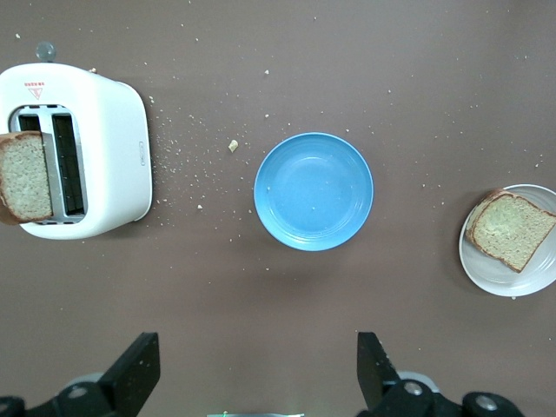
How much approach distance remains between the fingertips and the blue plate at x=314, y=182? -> 0.42 m along the approach axis.
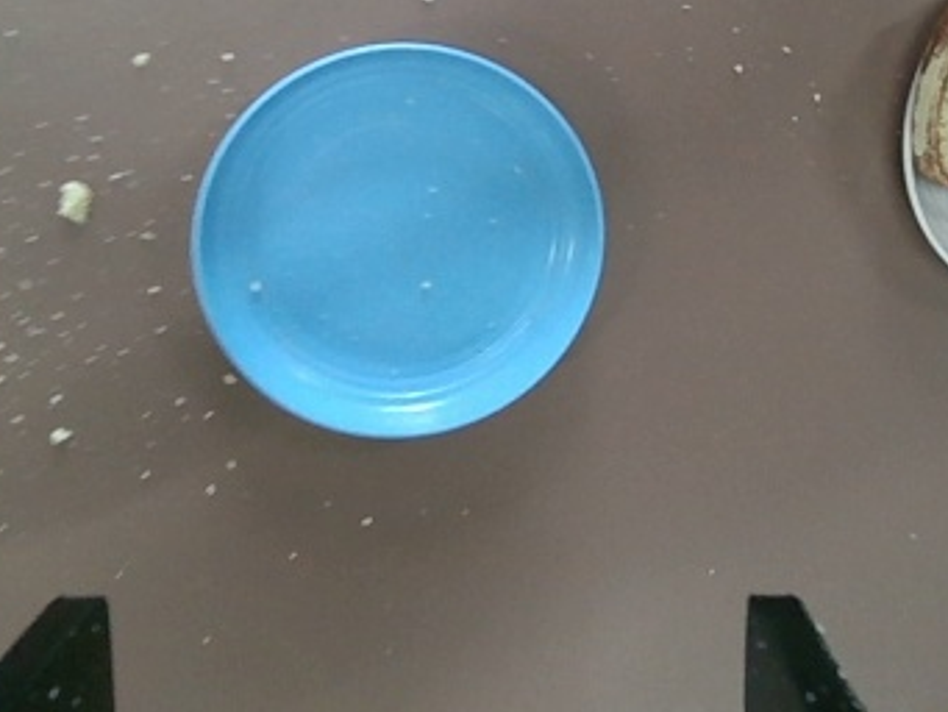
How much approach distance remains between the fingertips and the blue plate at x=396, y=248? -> 0.38 m along the approach axis.
